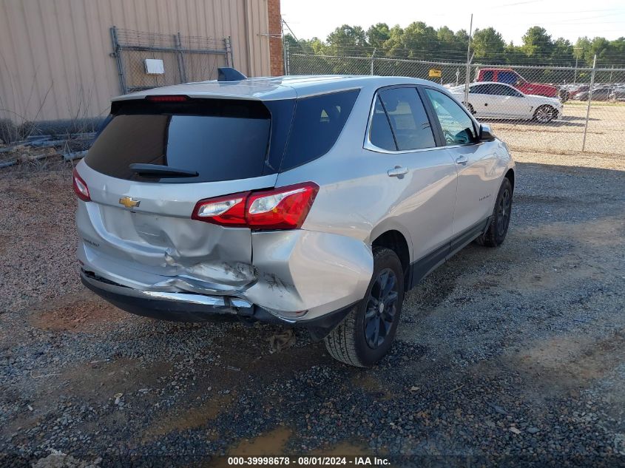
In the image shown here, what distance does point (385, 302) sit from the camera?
3.37m

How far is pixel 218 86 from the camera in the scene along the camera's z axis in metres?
3.16

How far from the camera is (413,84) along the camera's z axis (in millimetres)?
4043

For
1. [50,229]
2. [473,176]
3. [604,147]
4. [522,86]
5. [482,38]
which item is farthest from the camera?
[482,38]

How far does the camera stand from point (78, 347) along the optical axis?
361 centimetres

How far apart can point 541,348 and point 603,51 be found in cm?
6991

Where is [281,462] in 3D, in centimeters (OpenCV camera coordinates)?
(-15, 113, 255)

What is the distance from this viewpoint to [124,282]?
292 cm

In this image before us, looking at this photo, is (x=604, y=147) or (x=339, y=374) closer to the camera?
(x=339, y=374)

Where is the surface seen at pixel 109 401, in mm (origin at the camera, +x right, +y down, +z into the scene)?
(-1192, 979, 3008)

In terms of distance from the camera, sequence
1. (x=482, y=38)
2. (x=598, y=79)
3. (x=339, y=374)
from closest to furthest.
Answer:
(x=339, y=374) → (x=598, y=79) → (x=482, y=38)

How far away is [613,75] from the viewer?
39.0 meters

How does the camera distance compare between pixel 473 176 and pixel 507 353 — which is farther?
pixel 473 176

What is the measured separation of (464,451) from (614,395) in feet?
3.61

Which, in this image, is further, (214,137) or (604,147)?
(604,147)

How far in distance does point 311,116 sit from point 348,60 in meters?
25.0

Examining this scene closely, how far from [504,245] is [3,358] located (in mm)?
4903

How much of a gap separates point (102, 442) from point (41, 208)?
15.3ft

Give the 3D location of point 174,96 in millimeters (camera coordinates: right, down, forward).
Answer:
(-796, -796, 2969)

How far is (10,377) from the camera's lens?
325 centimetres

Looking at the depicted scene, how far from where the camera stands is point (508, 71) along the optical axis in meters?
23.8

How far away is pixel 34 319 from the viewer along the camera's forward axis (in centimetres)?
401

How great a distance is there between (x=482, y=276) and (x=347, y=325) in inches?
91.0
